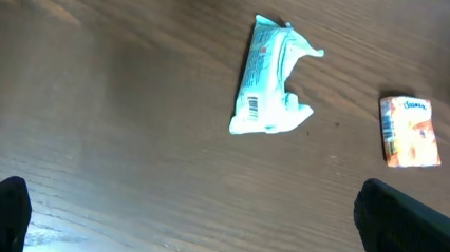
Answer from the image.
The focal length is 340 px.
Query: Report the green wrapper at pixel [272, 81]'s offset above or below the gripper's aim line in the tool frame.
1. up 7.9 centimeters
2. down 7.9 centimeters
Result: 2.
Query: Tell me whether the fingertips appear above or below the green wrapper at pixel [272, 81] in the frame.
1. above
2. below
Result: 2.
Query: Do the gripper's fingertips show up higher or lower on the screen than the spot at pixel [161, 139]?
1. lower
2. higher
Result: 1.
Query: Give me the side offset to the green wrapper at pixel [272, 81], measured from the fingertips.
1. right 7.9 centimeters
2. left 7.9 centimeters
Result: 1.
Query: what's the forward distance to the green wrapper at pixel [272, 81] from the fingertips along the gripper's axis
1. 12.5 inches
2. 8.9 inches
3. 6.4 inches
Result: 2.
